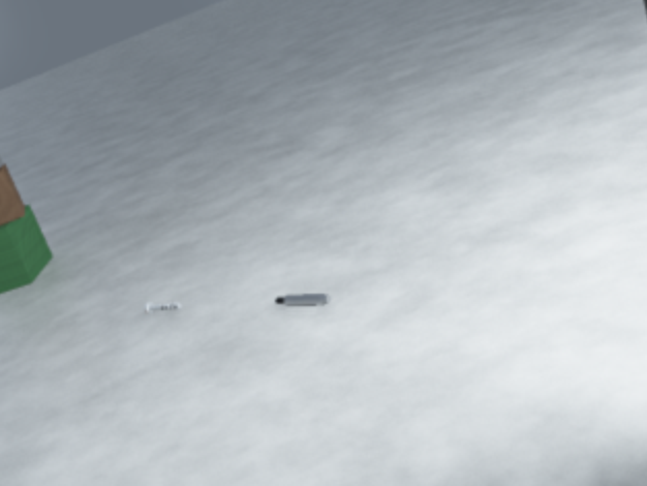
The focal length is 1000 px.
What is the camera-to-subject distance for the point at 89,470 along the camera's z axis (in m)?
0.60

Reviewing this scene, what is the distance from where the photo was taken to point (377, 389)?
0.58 m

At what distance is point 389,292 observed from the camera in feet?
2.33

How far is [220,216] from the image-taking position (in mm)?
1080

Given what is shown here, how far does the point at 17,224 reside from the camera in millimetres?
1098

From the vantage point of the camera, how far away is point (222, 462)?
557mm
